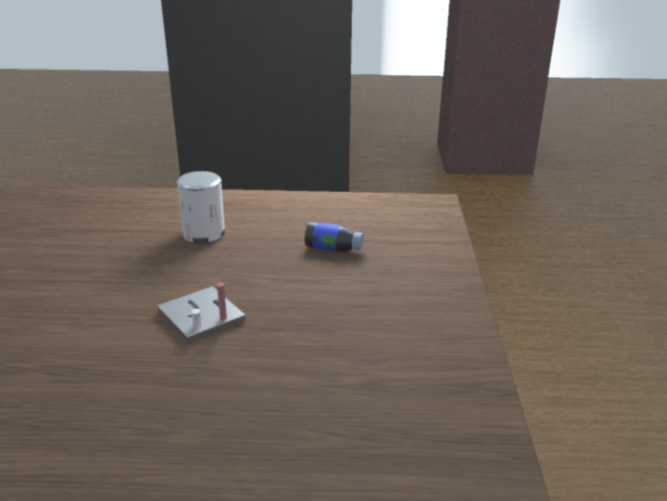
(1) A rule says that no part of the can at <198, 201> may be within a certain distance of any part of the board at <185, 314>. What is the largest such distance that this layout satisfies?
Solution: 16 cm
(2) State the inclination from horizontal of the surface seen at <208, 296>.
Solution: 1 deg
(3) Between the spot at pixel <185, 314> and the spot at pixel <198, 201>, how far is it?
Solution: 25 cm
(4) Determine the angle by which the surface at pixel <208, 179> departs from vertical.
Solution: 88 deg
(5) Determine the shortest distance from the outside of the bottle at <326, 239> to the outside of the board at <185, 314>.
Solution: 19 cm
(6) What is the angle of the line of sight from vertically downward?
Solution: 62 deg
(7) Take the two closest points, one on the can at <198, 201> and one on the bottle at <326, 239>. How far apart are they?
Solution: 15 cm
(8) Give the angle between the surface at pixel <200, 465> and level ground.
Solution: 0 deg
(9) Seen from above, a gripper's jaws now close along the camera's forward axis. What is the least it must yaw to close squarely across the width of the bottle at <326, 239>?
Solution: 18 deg
